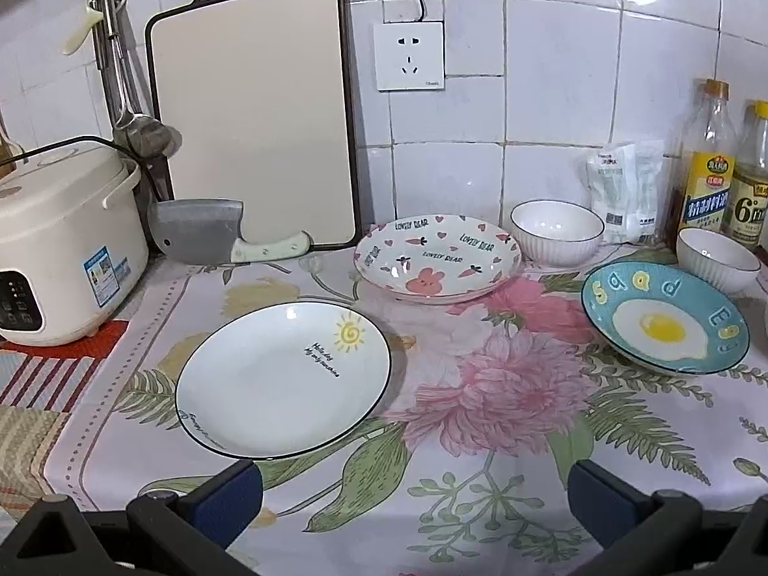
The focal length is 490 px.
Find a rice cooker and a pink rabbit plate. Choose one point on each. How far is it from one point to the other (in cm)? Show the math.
Rice cooker: at (54, 244), depth ≈ 43.7 cm
Pink rabbit plate: at (438, 259), depth ≈ 60.8 cm
Difference across the image ≈ 44.0 cm
Depth difference = 60.8 − 43.7 = 17.1 cm
Straight-line distance = √(difference across the image² + depth difference²) = √(44.0² + 17.1²) = 47.2 cm
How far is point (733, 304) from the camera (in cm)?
47.1
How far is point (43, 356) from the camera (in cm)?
51.2
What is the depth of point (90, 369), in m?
0.492
